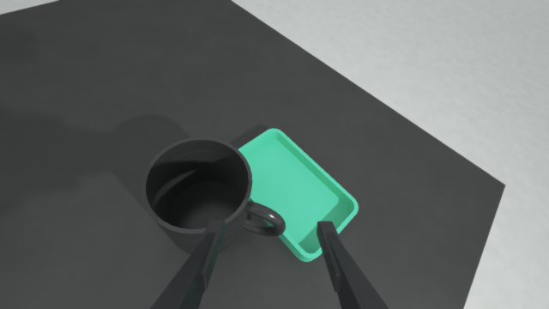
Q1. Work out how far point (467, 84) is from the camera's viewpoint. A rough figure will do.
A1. Approx. 170cm.

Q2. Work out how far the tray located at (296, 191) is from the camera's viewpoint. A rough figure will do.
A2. Approx. 28cm.

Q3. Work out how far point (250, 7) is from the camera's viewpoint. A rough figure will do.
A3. Approx. 181cm.

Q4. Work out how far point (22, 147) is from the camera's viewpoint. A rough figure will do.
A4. Approx. 27cm.

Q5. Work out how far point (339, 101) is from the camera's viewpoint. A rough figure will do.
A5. Approx. 38cm.

